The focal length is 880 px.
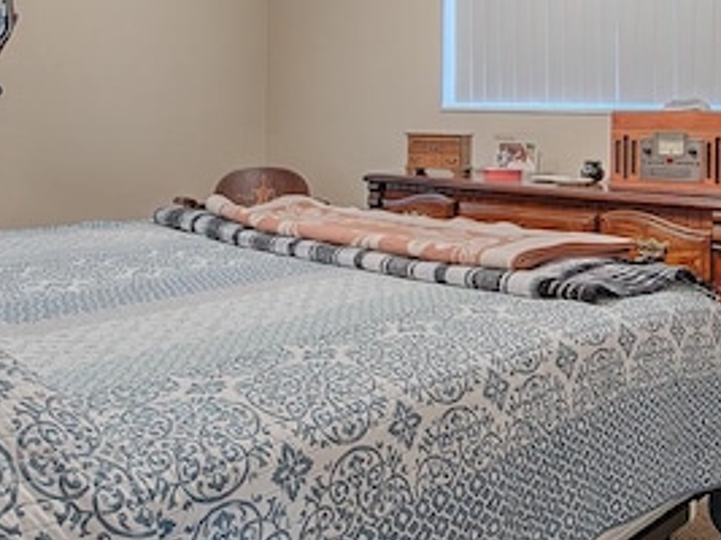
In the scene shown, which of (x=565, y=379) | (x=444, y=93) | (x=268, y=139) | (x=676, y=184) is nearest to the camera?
(x=565, y=379)

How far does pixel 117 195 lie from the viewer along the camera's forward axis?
14.2 ft

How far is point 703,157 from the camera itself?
109 inches

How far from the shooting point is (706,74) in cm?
315

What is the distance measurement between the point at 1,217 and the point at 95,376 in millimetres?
2926

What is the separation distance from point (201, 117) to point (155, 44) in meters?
0.45

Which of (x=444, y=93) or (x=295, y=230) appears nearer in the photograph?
(x=295, y=230)

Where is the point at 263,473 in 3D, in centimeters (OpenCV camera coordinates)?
(-11, 23, 108)

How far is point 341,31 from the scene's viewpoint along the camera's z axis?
441cm

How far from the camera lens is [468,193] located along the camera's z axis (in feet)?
11.1

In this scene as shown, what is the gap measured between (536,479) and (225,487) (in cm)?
61

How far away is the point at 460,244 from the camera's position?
2042 mm

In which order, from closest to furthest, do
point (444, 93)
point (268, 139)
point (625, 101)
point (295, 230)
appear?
point (295, 230), point (625, 101), point (444, 93), point (268, 139)

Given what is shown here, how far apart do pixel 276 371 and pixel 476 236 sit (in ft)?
3.13

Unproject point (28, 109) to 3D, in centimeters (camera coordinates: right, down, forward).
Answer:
(-143, -72, 395)

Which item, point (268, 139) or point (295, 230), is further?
point (268, 139)

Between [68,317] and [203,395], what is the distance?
58 cm

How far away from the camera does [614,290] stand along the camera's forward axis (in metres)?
1.76

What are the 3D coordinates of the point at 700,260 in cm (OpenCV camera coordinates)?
(108, -3, 272)

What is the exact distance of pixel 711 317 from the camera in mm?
1870

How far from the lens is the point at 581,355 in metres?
1.56

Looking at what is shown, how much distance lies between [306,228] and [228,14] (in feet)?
8.54
